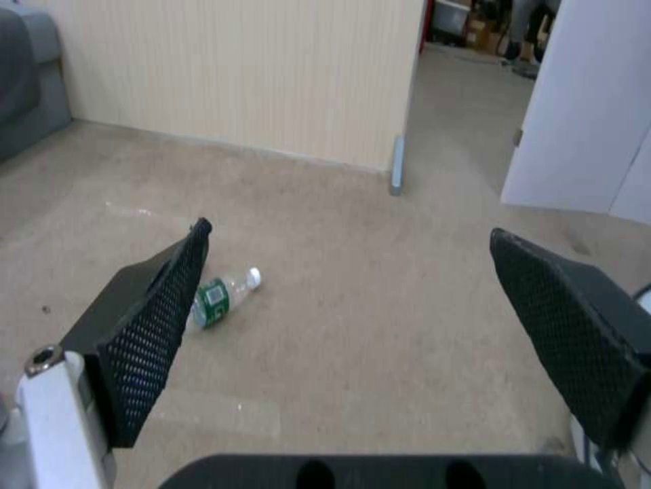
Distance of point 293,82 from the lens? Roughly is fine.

The depth is 113 centimetres.

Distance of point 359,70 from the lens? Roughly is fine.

The depth is 110 centimetres.

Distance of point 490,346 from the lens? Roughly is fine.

The depth is 69 centimetres.

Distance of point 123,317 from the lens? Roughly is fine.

The depth is 8 centimetres.

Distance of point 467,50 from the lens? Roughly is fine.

The depth is 354 centimetres.

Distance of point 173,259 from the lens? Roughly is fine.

The depth is 10 centimetres.

